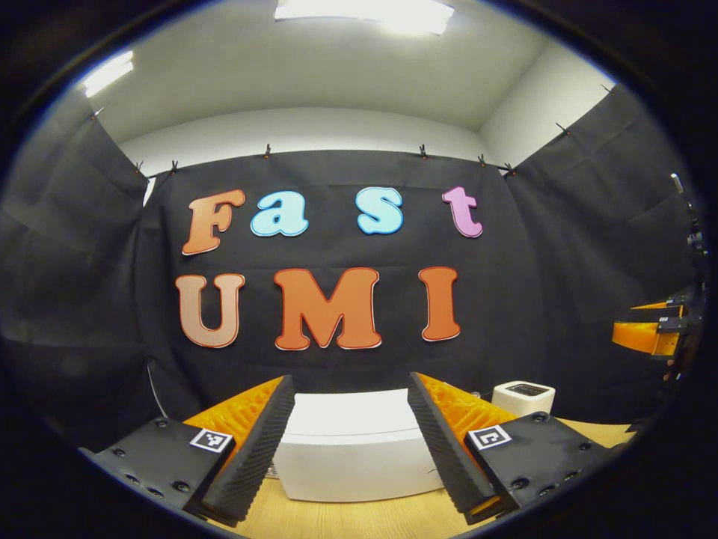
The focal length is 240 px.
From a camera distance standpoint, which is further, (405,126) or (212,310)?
(405,126)

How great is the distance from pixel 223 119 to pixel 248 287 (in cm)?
185.8

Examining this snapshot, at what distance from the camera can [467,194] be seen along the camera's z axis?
100.4 cm

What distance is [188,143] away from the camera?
4.266ft

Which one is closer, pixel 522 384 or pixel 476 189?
pixel 522 384

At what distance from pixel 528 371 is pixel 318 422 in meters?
0.946

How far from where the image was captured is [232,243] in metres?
0.810

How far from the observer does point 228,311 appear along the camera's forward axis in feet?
2.402

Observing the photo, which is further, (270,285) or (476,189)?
(476,189)

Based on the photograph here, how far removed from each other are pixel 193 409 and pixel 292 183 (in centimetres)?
121.8

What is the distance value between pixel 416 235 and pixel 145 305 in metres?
1.159

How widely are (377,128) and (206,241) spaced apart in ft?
5.495

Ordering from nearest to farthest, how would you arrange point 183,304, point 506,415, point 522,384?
1. point 506,415
2. point 522,384
3. point 183,304

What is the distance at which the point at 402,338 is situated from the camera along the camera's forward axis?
2.523ft

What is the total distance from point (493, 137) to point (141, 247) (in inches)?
110.56

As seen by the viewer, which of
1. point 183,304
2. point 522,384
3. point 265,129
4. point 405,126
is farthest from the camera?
point 405,126

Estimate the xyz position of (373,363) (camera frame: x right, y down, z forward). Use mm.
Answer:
(52, 356, 745)

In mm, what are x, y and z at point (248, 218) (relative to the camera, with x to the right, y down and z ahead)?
(-433, -229, 856)

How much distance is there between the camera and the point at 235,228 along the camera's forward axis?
2.733 feet

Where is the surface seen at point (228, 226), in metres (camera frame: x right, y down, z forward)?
(-0.514, -0.196, 0.833)

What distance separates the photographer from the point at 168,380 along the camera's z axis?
65.7cm

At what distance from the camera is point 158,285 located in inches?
29.16

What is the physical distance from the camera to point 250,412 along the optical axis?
94mm
